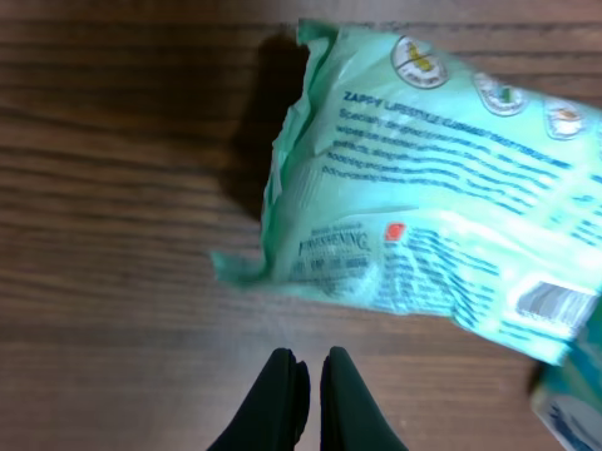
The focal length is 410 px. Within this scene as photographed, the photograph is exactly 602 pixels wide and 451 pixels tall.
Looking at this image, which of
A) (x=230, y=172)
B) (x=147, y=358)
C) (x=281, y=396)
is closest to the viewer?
(x=281, y=396)

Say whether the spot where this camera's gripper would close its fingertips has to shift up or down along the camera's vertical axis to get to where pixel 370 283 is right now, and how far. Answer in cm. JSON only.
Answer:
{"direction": "up", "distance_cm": 1.9}

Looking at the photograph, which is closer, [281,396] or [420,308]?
[281,396]

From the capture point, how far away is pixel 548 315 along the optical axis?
0.381ft

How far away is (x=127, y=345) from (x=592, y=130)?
151mm

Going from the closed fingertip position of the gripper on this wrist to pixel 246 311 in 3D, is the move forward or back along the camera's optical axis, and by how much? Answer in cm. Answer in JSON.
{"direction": "forward", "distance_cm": 4.7}

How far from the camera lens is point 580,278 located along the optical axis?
4.40 inches

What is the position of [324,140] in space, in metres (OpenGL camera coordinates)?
(0.005, 0.018, -0.085)

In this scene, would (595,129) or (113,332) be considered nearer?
(595,129)

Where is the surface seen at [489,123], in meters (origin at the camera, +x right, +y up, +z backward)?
(0.041, 0.022, -0.087)

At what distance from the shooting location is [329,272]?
0.098m

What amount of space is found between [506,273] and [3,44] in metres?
0.142

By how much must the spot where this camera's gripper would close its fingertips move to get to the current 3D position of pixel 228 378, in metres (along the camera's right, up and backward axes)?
(-0.026, -0.024, -0.059)

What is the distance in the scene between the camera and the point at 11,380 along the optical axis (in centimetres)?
14.4

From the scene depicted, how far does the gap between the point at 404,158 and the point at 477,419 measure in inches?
5.67

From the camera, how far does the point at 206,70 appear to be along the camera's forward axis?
4.29 inches

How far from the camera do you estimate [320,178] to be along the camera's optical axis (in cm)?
8.7

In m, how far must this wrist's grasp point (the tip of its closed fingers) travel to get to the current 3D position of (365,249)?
0.033

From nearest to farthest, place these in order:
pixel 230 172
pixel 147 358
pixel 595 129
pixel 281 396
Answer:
pixel 281 396 → pixel 595 129 → pixel 230 172 → pixel 147 358

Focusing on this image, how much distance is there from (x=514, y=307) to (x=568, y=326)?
2.1 centimetres

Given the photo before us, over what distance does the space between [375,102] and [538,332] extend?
0.086 m

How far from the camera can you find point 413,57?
0.083 m

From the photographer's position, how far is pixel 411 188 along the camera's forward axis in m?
0.091

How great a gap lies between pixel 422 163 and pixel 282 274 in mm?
40

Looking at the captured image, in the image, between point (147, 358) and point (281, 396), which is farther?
point (147, 358)

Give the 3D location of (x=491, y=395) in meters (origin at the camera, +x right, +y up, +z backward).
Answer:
(0.080, -0.072, -0.171)

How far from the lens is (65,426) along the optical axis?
0.511ft
